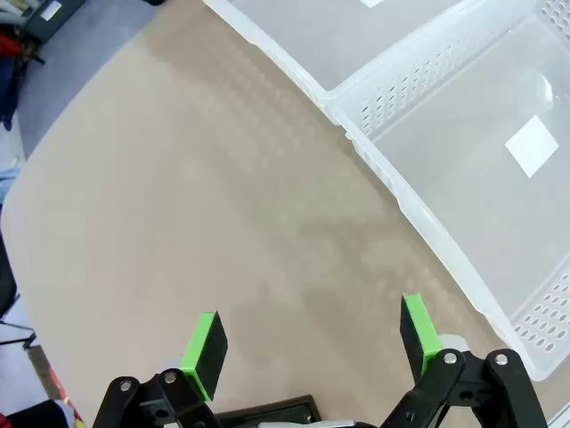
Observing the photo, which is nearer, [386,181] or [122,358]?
[386,181]

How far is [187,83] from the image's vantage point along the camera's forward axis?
0.288m

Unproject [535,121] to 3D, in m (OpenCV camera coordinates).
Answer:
(0.218, -0.085, 0.213)

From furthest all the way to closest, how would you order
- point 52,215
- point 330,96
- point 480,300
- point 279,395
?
point 52,215 → point 279,395 → point 330,96 → point 480,300

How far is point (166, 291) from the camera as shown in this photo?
0.270 m

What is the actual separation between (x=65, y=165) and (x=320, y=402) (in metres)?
0.367

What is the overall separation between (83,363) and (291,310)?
25.2 centimetres

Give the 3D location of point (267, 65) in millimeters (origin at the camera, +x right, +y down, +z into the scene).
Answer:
(-17, -139, 271)

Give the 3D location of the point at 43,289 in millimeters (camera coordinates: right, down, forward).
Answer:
(-297, 86, 309)

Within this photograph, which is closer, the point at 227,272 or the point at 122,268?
the point at 227,272

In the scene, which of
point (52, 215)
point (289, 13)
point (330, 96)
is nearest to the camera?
point (330, 96)

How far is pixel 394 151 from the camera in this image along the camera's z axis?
0.239m

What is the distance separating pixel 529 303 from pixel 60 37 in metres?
2.857

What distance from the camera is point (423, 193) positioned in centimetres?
23.1

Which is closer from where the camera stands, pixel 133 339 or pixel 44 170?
pixel 133 339

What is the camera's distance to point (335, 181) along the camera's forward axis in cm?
24.8

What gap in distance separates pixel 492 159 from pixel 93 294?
0.394 m

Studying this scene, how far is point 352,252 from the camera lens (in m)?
0.240

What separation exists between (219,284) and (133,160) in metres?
0.152

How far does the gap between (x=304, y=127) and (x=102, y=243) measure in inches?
8.92

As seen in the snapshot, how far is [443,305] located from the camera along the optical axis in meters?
0.221

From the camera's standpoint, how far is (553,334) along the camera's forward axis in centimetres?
14.9

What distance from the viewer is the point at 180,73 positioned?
0.291 meters
